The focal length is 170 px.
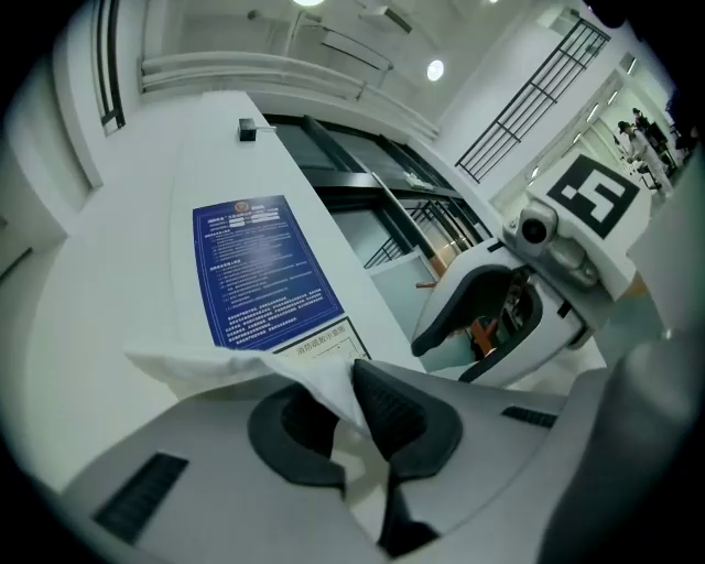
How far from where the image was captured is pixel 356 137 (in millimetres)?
2671

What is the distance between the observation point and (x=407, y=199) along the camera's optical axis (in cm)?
167.2

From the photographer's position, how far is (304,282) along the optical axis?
417mm

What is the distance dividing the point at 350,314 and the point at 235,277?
0.301 m

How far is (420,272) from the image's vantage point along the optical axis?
1.239 m

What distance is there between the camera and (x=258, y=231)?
0.427 m

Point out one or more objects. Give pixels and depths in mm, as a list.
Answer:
- blue notice [259,271]: 380 mm

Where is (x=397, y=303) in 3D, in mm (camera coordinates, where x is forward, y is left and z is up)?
(995, -286, -151)

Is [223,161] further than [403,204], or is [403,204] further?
[403,204]

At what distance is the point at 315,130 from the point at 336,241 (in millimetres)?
2360

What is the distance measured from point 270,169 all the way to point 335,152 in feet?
5.090

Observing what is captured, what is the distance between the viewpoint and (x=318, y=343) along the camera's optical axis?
36.3cm

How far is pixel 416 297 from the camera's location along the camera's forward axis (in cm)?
109.1

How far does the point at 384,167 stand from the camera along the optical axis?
7.804 ft

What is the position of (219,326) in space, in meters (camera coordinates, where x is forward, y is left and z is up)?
(0.291, 0.274, -0.100)

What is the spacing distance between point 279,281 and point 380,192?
1.393 metres

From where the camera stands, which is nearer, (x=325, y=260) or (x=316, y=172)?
(x=325, y=260)

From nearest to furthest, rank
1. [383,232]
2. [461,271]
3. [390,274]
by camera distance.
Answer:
1. [461,271]
2. [390,274]
3. [383,232]
